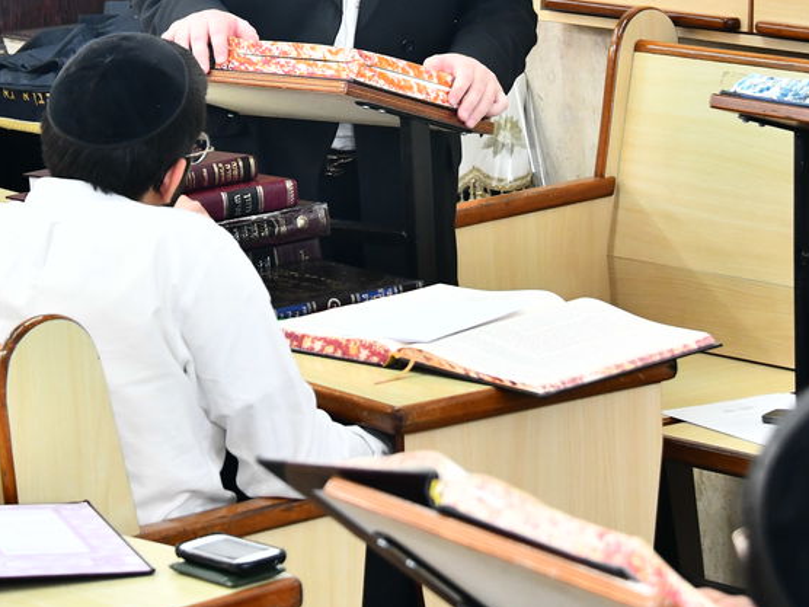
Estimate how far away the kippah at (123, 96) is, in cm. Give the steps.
Opposite edges: (49, 93), (202, 93)
Actual size ~ 16.2 cm
Apparent size = 202 - 49 = 153 px
Focal length ~ 4070 px
Distance = focal length * actual size / apparent size = 4070 * 16.2 / 153 = 430.9 cm
